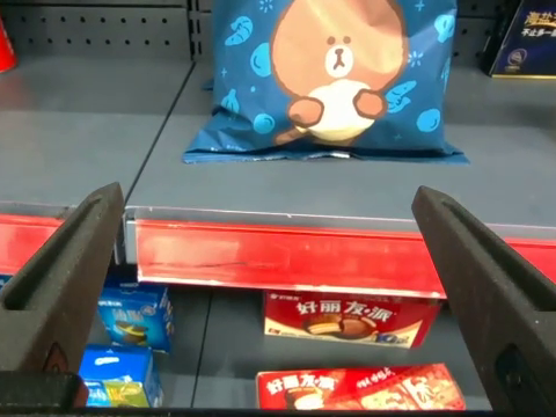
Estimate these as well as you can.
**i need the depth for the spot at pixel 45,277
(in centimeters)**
8.0 centimeters

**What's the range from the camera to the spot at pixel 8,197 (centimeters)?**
24.4 centimeters

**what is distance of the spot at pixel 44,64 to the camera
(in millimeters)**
438 millimeters

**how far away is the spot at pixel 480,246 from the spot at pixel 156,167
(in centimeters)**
23.7 centimeters

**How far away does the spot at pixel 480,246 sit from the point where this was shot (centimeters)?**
10.0 centimeters

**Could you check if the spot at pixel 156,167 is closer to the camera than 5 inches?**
No

